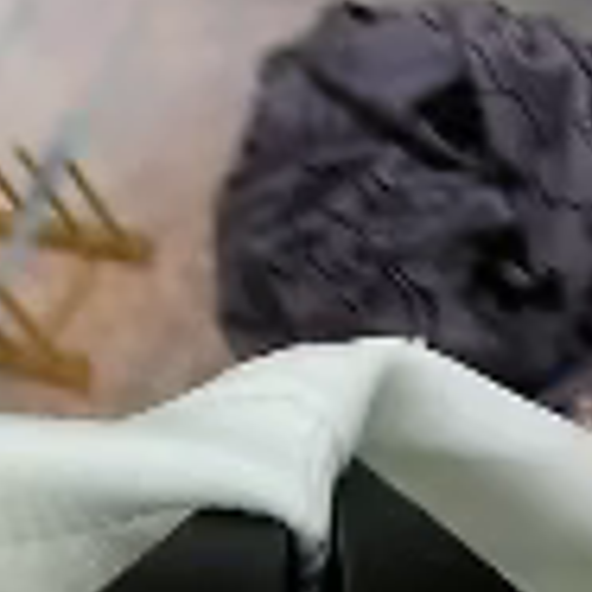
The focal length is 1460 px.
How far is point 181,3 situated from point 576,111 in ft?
1.64

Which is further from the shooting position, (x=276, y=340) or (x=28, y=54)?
(x=28, y=54)

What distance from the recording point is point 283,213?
891 mm

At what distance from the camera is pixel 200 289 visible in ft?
3.35

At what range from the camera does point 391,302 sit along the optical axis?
831mm

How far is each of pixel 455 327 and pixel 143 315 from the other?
281 millimetres

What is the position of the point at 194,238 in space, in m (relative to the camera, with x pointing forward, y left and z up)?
(1.056, 0.074, 0.041)

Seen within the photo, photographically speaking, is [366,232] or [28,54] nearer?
[366,232]

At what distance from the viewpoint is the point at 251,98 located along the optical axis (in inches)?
44.55

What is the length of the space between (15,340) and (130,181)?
0.514 ft

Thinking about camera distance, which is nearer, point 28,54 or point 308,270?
point 308,270

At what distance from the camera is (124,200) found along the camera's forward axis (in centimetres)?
110.7

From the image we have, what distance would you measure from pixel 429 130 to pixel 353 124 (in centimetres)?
5.6

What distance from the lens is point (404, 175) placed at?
0.83m

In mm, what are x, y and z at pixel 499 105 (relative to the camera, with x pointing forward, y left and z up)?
(850, -119, 111)

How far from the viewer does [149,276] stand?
3.434 ft

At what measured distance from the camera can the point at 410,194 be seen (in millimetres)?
828

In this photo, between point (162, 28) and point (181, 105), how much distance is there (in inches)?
4.13

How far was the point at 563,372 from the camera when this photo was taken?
852 millimetres

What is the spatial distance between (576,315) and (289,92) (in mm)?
238

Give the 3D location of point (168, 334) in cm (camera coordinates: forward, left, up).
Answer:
(100.6, 8.8, -2.7)
